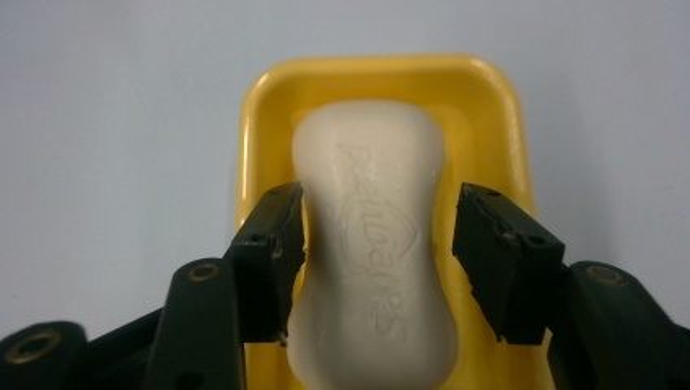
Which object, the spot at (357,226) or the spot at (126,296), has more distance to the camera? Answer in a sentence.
I think the spot at (126,296).
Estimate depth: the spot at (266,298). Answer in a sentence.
I'd estimate 0.071 m.
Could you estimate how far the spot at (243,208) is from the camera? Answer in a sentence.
It's roughly 0.108 m from the lens.
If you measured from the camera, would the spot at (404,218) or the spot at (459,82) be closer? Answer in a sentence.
The spot at (404,218) is closer to the camera.
